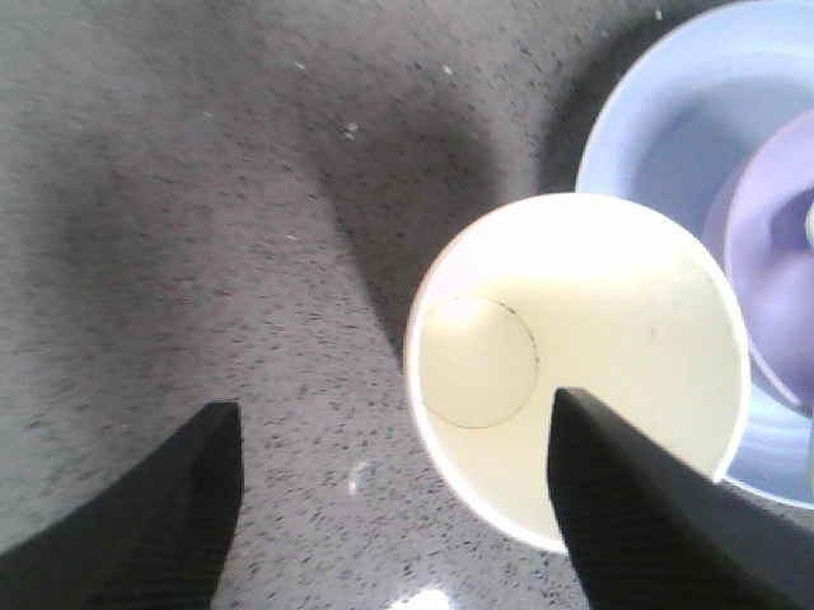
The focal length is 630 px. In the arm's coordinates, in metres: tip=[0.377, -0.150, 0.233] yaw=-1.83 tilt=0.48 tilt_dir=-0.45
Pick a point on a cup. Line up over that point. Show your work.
Cup: pixel (569, 289)
Going straight down, the gripper lands at: (352, 375)
Offset right in the picture ~ 0.069 m
Offset up in the picture ~ 0.035 m
Picture right, in the arm's axes = (cos(yaw), sin(yaw)) = (cos(-1.83), sin(-1.83)) = (-0.256, -0.967)
Picture up, in the arm's axes = (-sin(yaw), cos(yaw)) = (0.967, -0.256)
Move = offset right * picture right + offset up * picture up = 0.069 * (-0.256, -0.967) + 0.035 * (0.967, -0.256) = (0.016, -0.076) m
Target = tip + move = (0.377, -0.150) + (0.016, -0.076) = (0.393, -0.226) m
Length of the move = sqrt(0.016**2 + (-0.076)**2) = 0.078 m
Lined up already (within 0.02 m)? 0.078 >= 0.02, so no
